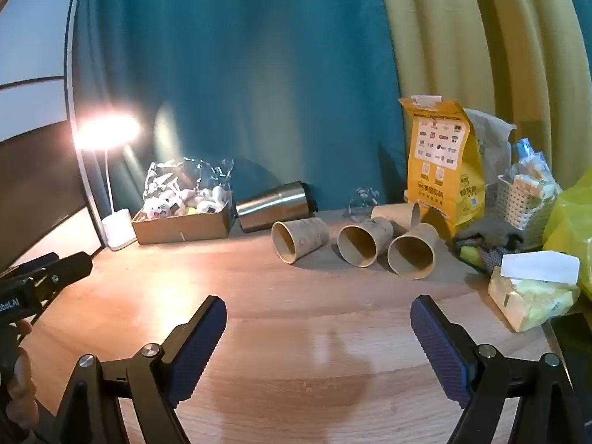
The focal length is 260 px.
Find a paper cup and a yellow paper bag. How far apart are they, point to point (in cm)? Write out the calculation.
Paper cup: at (362, 241), depth: about 44.4 cm
Yellow paper bag: at (445, 174), depth: about 40.2 cm
Difference across the image: about 18.5 cm
Depth difference = 44.4 - 40.2 = 4.2 cm
Distance = sqrt(difference across the image^2 + depth difference^2) = sqrt(18.5^2 + 4.2^2) = 19.0 cm
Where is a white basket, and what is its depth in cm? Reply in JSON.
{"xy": [507, 202], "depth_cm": 37.4}
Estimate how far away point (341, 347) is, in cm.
27.2
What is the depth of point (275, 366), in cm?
25.2
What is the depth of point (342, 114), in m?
0.542
